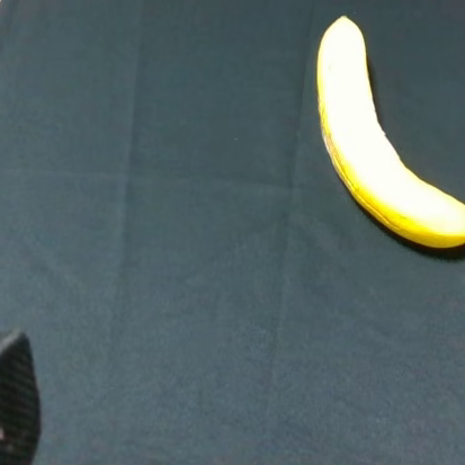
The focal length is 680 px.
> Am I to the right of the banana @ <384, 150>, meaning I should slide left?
no
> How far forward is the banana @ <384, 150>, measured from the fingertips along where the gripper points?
27.0 centimetres
